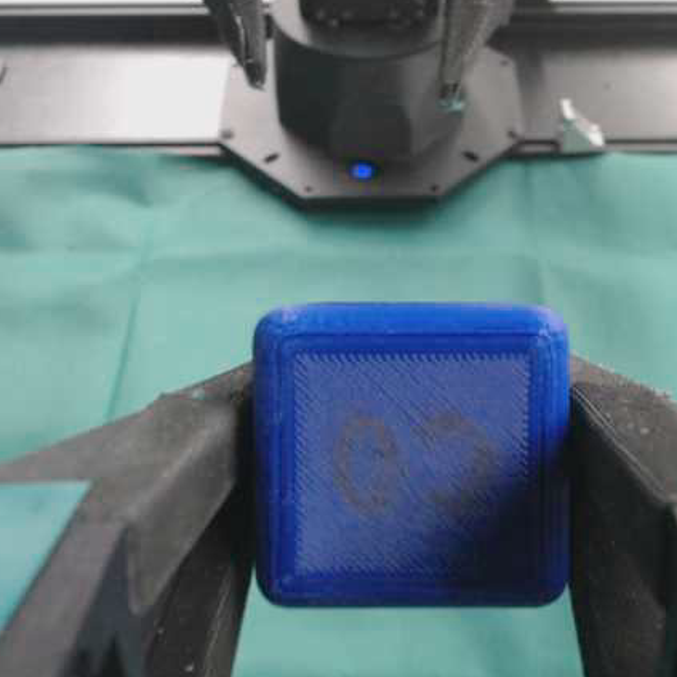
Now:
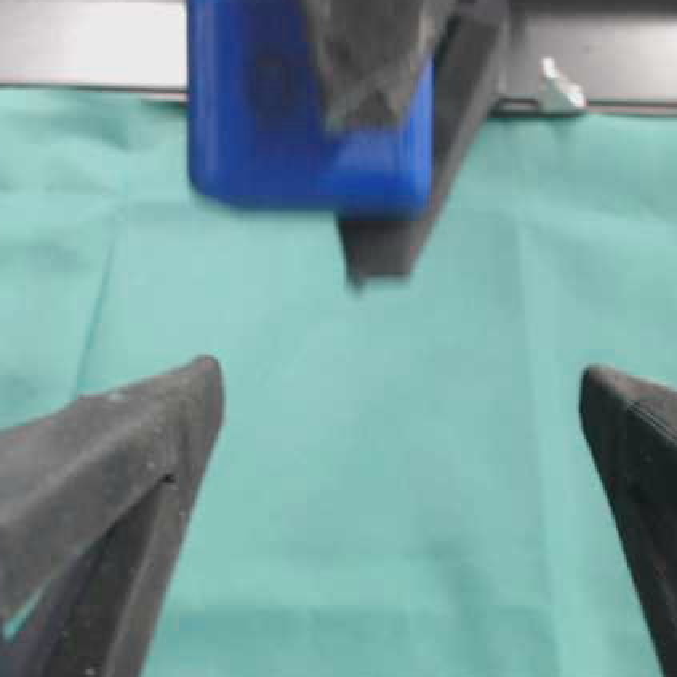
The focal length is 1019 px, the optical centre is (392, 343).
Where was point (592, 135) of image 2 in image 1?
[613, 174]
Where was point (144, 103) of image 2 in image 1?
[165, 156]
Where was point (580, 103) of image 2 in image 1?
[599, 142]
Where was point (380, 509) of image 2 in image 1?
hidden
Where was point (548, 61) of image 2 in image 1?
[566, 100]
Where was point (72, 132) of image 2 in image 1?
[93, 189]
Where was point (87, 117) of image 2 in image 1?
[107, 174]
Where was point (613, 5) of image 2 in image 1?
[630, 41]
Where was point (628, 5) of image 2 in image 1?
[645, 40]
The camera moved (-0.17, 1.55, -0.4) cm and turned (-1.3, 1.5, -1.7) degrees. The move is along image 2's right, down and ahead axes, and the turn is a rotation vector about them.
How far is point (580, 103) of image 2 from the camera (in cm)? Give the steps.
Match in image 1: (599, 142)
Lens distortion: small
Without the rotation = (599, 142) rotated by (1.3, -1.5, 1.7) degrees = (578, 125)
Shift in y = 125 - 103 = 22 px
Pixels from centre = 125 - 343 = -218 px
Depth = (focal length * move down - pixels from centre * move ahead) / shift = (1019 * 1.55 - (-218) * (-0.4)) / 22 = (1579.45 - 87.2) / 22 = 1492.25 / 22 = 67.8 cm
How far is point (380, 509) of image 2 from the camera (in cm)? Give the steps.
Match in image 1: hidden, so can't triangulate
Depth by eye ≈ 49.5 cm
